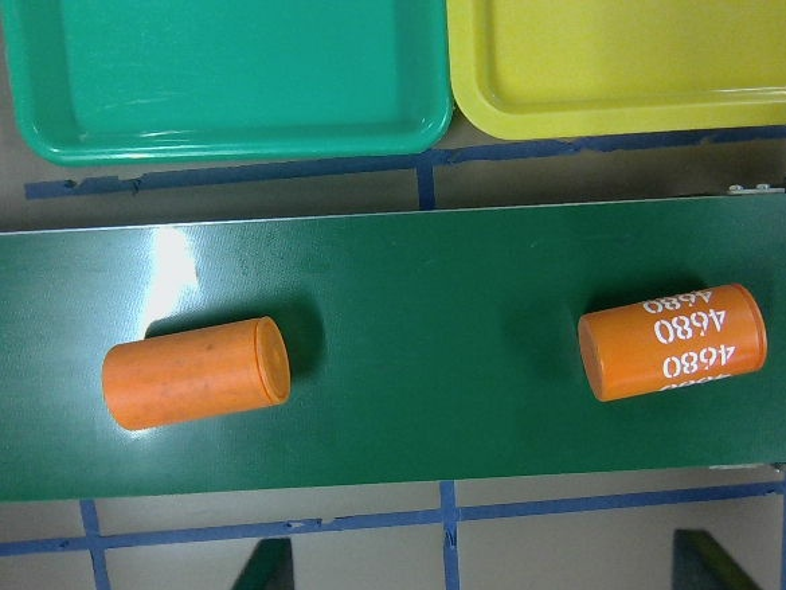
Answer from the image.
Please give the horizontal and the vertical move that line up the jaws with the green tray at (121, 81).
left 201 mm and up 184 mm
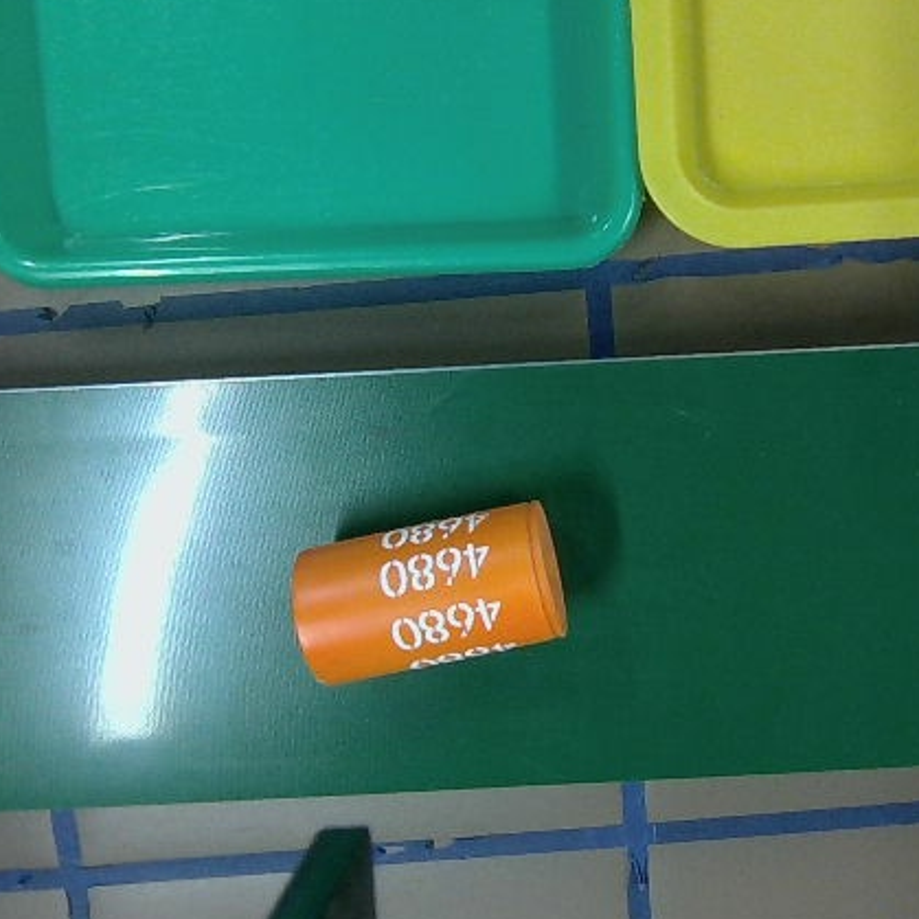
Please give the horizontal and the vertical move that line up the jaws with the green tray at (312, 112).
left 125 mm and up 177 mm
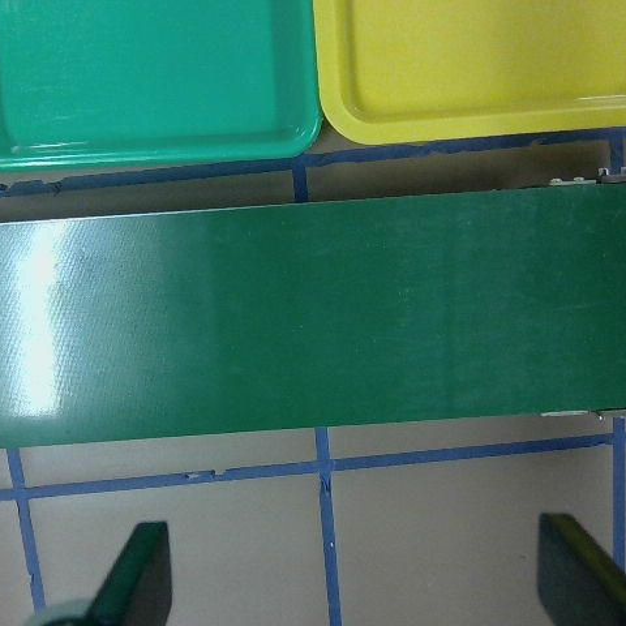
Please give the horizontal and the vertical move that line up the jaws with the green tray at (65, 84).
left 186 mm and up 198 mm
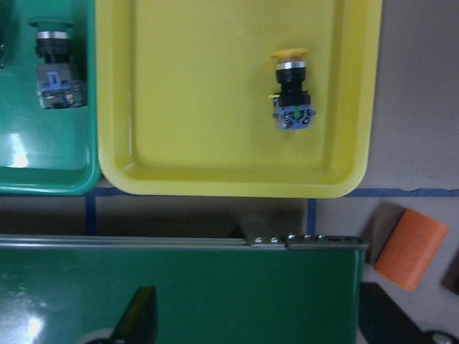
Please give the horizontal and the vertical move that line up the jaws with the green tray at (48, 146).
left 194 mm and up 68 mm
